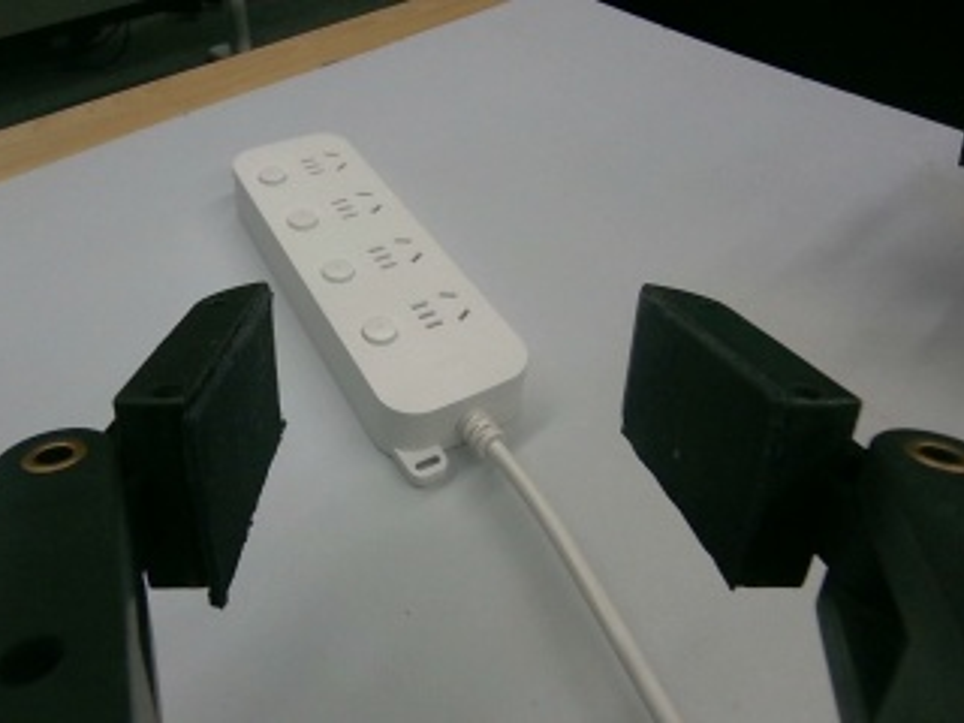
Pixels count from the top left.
The true width of the white power strip located at (423, 350) is 7 cm.
The white power strip located at (423, 350) has a depth from the camera of 27 cm.
